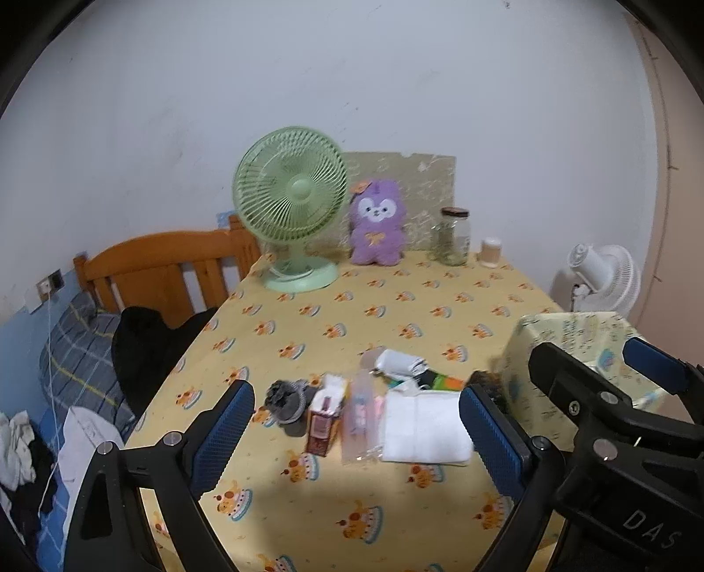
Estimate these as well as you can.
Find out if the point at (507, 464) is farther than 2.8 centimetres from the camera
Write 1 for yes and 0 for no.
1
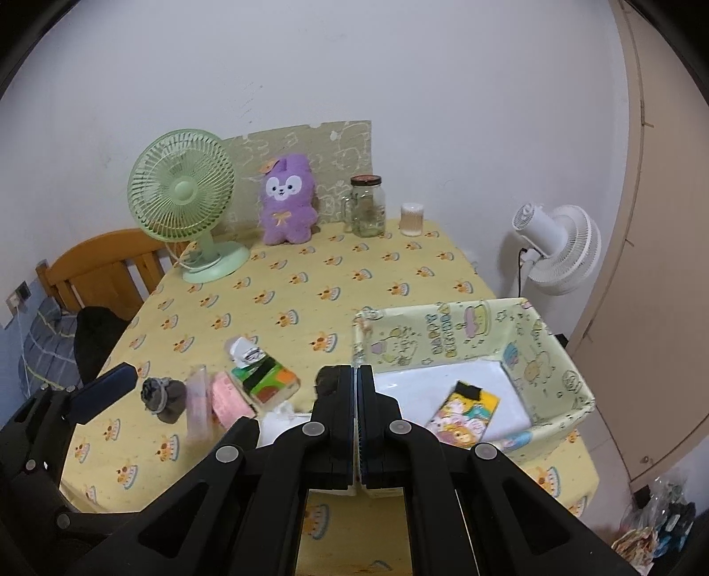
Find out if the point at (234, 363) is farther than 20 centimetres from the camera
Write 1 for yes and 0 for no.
1
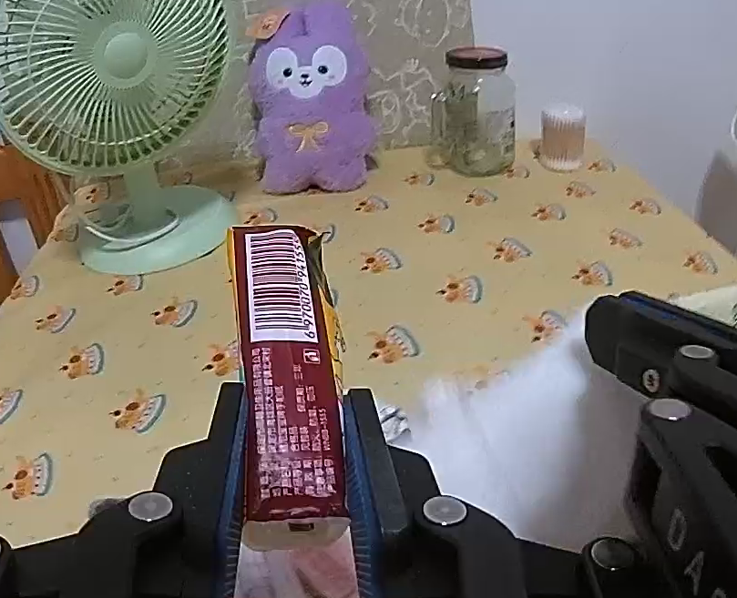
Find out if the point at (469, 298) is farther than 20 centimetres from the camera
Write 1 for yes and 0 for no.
1
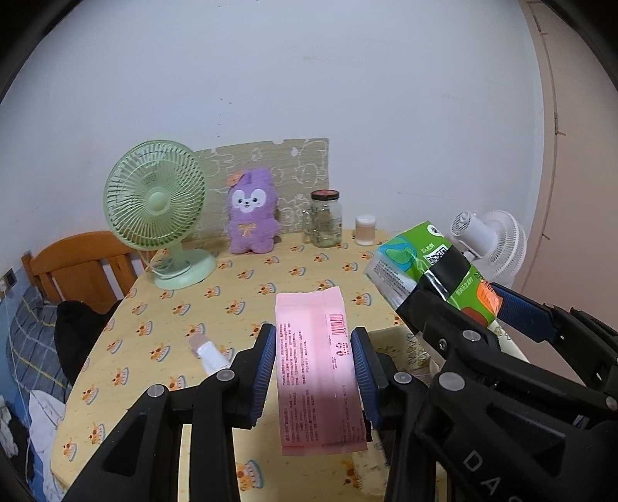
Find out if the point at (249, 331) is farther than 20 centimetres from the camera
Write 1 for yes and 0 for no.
1
